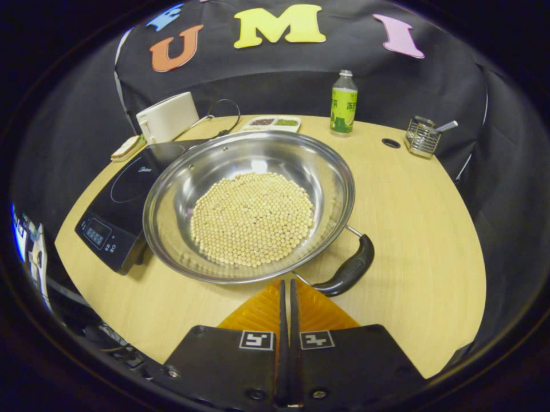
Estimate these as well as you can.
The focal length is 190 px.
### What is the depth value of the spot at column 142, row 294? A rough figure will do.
19 cm.

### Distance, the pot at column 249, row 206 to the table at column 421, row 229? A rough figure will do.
27 cm.

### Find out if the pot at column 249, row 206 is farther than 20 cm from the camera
Yes.

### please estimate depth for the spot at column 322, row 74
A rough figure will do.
51 cm.

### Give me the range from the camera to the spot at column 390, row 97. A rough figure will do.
49 cm.

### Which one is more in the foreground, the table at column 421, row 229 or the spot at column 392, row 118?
The table at column 421, row 229.

